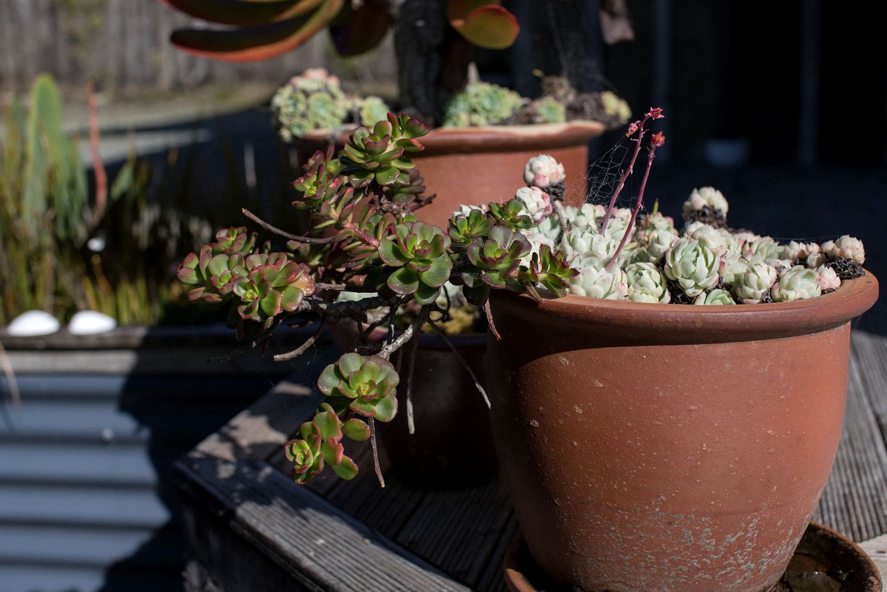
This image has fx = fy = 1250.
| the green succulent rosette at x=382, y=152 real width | 0.07 m. |
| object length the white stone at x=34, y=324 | 0.07 m. |
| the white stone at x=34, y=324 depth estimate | 1.68 m. |
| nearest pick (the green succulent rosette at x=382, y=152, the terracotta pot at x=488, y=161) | The green succulent rosette. |
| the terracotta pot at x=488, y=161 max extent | 0.28 m. |
